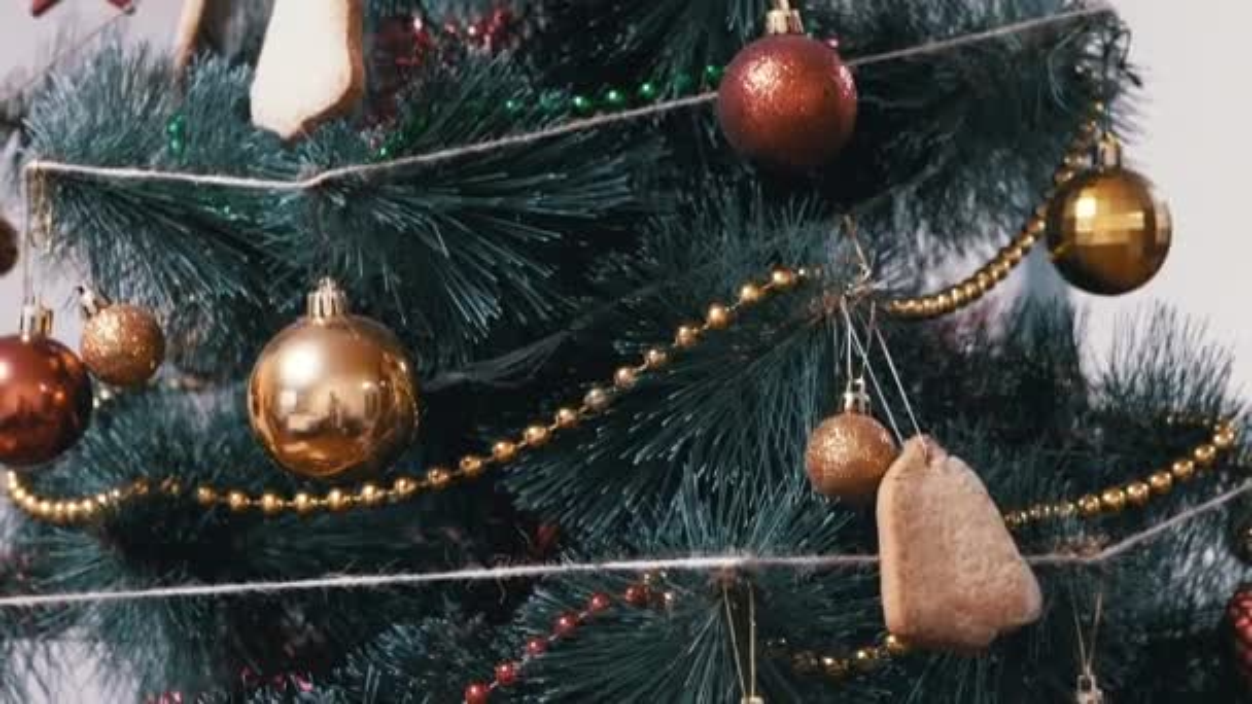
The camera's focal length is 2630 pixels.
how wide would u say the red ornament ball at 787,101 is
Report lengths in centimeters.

5.8 centimeters.

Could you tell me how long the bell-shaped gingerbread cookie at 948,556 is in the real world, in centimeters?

8.6 centimeters.

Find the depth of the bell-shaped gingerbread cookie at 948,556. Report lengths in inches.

40.6 inches.

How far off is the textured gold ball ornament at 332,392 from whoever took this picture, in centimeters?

109.4 centimeters.

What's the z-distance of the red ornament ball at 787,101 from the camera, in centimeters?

108.4 centimeters.

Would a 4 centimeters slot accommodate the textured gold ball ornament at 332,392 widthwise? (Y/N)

N.

